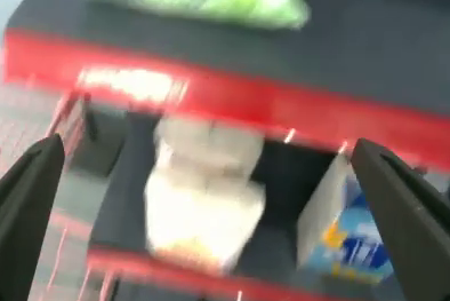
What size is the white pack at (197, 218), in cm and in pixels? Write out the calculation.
True span ≈ 15.0 cm
Endpoints: (147, 206), (252, 232)
Span in the image = √((252 − 147)² + (232 − 206)²) = 108 px
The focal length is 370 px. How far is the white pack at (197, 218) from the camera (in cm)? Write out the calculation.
Distance from the camera = focal length × true span ÷ span in the image = 370 × 15.0 ÷ 108 = 51.4 cm
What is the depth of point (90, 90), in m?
0.300
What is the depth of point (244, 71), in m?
0.277
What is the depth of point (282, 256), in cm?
63.6
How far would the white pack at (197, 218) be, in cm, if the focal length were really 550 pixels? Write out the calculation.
Distance from the camera = focal length × true span ÷ span in the image = 550 × 15.0 ÷ 108 = 76.4 cm
